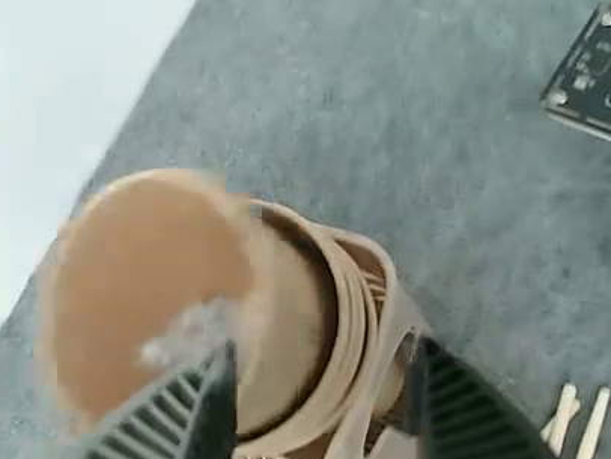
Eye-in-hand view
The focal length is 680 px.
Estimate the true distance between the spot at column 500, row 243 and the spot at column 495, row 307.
approx. 3.3 centimetres
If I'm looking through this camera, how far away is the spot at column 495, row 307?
approx. 34.1 centimetres
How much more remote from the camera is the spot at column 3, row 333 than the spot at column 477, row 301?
approx. 15.1 centimetres
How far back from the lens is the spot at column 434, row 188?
approx. 36.7 centimetres
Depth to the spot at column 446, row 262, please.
approx. 35.6 centimetres
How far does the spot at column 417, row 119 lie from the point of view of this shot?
approx. 38.2 centimetres
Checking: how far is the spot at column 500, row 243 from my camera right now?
approx. 34.6 centimetres
